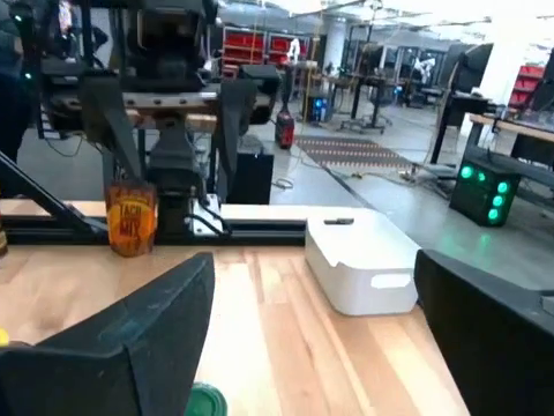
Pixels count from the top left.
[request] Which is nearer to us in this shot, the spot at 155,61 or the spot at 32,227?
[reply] The spot at 155,61
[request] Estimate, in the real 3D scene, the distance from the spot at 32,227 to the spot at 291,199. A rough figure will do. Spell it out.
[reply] Two thousand eight hundred thirty-five millimetres
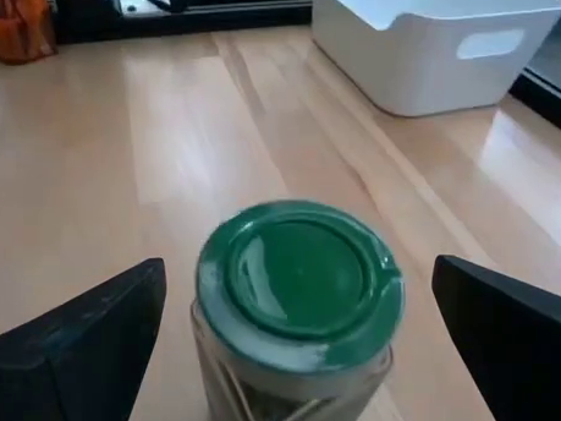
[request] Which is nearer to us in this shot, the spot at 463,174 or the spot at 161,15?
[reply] The spot at 463,174
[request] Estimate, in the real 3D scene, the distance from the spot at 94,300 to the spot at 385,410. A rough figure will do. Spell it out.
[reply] One hundred forty-one millimetres
